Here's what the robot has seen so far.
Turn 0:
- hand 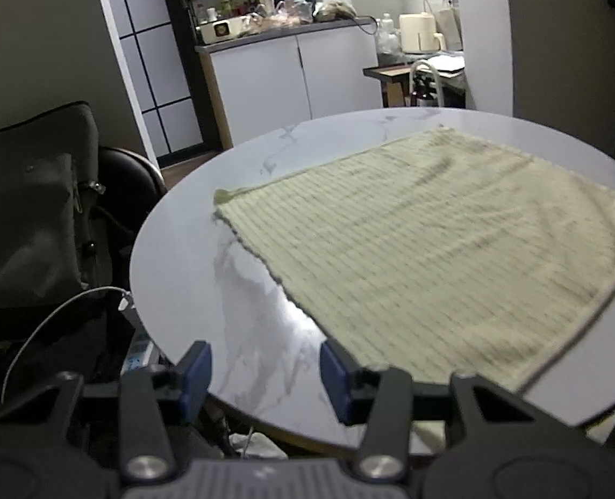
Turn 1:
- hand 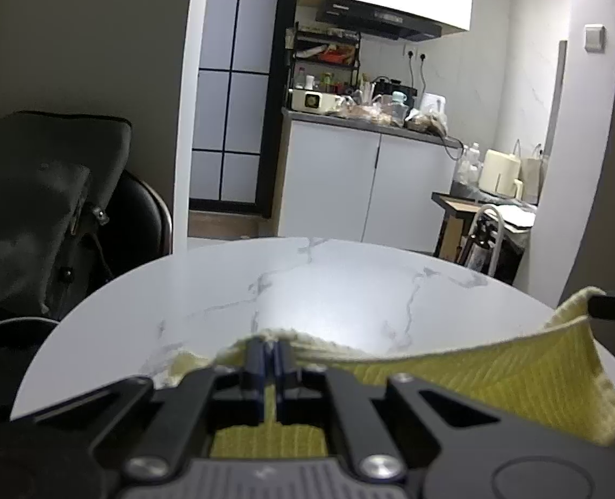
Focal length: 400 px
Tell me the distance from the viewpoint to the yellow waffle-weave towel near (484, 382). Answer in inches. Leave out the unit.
8.0

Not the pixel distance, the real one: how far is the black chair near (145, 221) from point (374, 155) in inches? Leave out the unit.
64.6

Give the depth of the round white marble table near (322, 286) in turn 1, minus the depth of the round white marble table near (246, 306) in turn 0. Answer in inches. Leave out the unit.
5.9

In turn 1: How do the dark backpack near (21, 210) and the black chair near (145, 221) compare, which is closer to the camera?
dark backpack

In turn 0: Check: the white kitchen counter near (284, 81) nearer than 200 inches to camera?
yes

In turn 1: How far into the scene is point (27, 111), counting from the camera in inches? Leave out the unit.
24.7

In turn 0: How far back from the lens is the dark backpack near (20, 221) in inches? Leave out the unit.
22.3

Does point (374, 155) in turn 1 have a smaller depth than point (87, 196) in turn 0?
no

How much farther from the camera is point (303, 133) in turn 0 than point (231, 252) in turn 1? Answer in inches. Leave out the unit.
4.4

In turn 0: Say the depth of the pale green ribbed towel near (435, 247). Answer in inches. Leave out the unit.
11.7

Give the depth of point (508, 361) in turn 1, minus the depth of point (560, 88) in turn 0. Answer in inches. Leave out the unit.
-39.6

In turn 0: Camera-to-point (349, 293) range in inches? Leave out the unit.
10.6

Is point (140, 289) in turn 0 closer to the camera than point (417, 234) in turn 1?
yes

